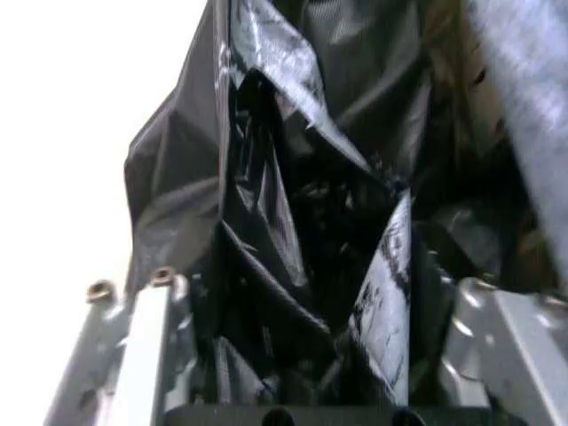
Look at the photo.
<question>How far off is the spot at pixel [63, 183] from whoever took this picture (cm)?</question>
<answer>roughly 15.5 cm</answer>
<question>How far off is the spot at pixel [27, 295] from whoever took this picture (cm)?</question>
<answer>roughly 15.8 cm</answer>
<question>How far off is the spot at pixel [23, 20] from whoever took this picture (cm)?</question>
<answer>roughly 15.6 cm</answer>
<question>How far off is the spot at pixel [28, 256] from whoever took this picture (cm)?</question>
<answer>roughly 15.5 cm</answer>
<question>How far off is the spot at pixel [132, 51] from whoever took this picture (cm)?</question>
<answer>roughly 16.0 cm</answer>
<question>How far off is the spot at pixel [16, 333] from whoever took this picture (cm)?</question>
<answer>roughly 15.9 cm</answer>
<question>Let me know whether the spot at pixel [156, 38] is farther from the camera than 7 cm.</question>
<answer>yes</answer>
